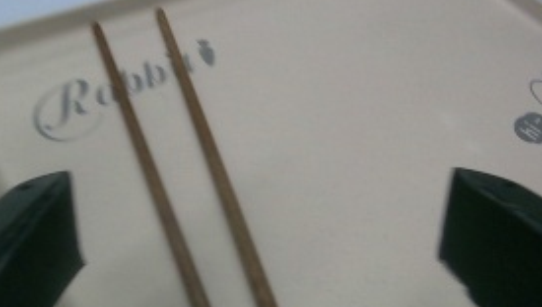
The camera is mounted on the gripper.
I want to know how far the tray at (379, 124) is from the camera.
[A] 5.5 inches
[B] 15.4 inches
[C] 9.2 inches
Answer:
[C] 9.2 inches
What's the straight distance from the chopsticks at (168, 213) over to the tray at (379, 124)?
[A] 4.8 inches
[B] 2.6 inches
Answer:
[A] 4.8 inches
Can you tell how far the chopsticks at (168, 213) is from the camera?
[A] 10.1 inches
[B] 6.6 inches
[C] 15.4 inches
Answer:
[B] 6.6 inches
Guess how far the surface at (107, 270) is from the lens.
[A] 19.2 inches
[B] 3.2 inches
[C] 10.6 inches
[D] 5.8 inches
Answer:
[D] 5.8 inches
